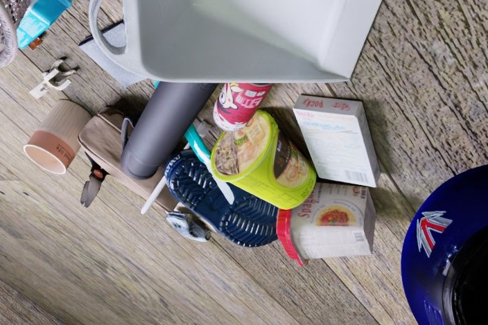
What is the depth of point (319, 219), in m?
0.88
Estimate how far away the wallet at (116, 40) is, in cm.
89.5
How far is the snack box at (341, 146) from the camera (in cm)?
83.3
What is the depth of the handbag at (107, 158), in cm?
105.4
